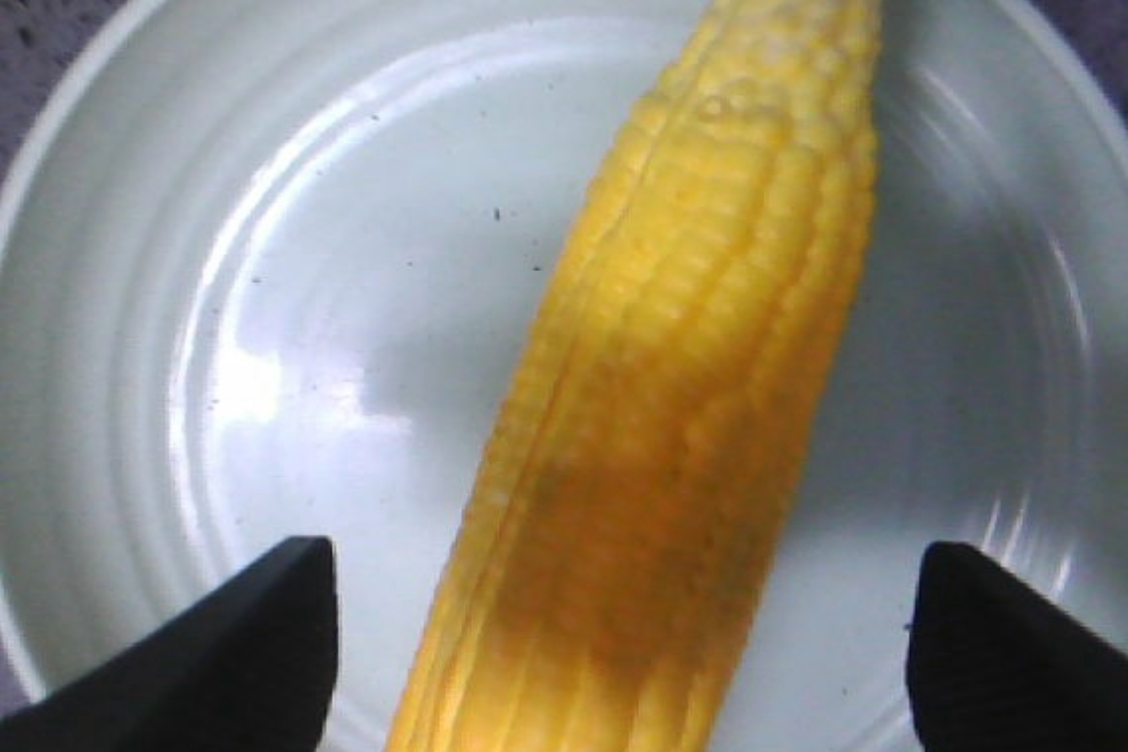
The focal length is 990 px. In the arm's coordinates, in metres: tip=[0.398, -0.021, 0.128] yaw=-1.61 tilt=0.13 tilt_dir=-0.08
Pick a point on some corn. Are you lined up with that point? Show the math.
Corn: pixel (587, 627)
Where the gripper would land: (634, 570)
Gap right in the image ≈ -0.006 m
Gap up in the image ≈ -0.007 m
Image right, in the arm's axes = (cos(yaw), sin(yaw)) = (cos(-1.61), sin(-1.61)) = (-0.039, -0.999)
Image up, in the arm's axes = (-sin(yaw), cos(yaw)) = (0.999, -0.039)
Move = gap right × image right + gap up × image up = -0.006 × (-0.039, -0.999) + (-0.007) × (0.999, -0.039) = (-0.007, 0.006) m
Goal = tip + move = (0.398, -0.021) + (-0.007, 0.006) = (0.391, -0.015) m
Length of the move = √((-0.007)² + 0.006²) = 0.009 m
Lined up (within 0.02 m)? 0.009 < 0.02, so yes
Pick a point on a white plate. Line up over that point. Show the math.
White plate: pixel (291, 199)
Where the gripper would land: (634, 570)
Gap right in the image ≈ -0.060 m
Gap up in the image ≈ 0.043 m
Image right, in the arm's axes = (cos(yaw), sin(yaw)) = (cos(-1.61), sin(-1.61)) = (-0.039, -0.999)
Image up, in the arm's axes = (-sin(yaw), cos(yaw)) = (0.999, -0.039)
Move = gap right × image right + gap up × image up = -0.060 × (-0.039, -0.999) + 0.043 × (0.999, -0.039) = (0.045, 0.058) m
Goal = tip + move = (0.398, -0.021) + (0.045, 0.058) = (0.443, 0.037) m
Length of the move = √(0.045² + 0.058²) = 0.073 m
Lined up before the move (within 0.02 m)? 0.073 ≥ 0.02, so no
